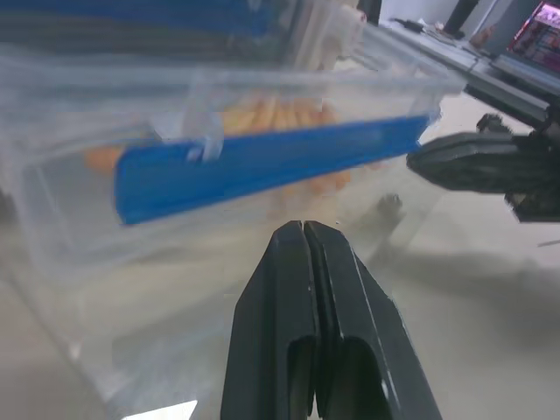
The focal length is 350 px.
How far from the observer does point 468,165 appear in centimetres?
18.3

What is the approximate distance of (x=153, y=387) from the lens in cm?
12.9

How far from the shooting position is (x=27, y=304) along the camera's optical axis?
0.453 feet

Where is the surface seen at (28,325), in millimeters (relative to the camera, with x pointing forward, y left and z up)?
(133, 98, -45)

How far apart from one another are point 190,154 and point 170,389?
0.090 metres

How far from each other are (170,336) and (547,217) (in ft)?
0.695

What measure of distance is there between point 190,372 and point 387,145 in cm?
14.4

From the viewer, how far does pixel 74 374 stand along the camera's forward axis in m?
0.125

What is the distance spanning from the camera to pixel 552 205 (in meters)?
0.190

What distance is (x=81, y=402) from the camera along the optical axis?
0.394ft

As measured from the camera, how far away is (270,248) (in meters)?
0.078

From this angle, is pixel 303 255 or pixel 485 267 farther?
pixel 485 267

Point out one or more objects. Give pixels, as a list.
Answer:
- blue clip (262, 157)

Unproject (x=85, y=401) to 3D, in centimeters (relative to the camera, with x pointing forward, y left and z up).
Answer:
(12.0, 6.9, -6.7)

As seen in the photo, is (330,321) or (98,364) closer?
(330,321)

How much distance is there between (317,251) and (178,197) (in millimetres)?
57

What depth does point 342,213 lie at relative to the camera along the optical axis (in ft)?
0.767

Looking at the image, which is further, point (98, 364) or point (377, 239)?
point (377, 239)
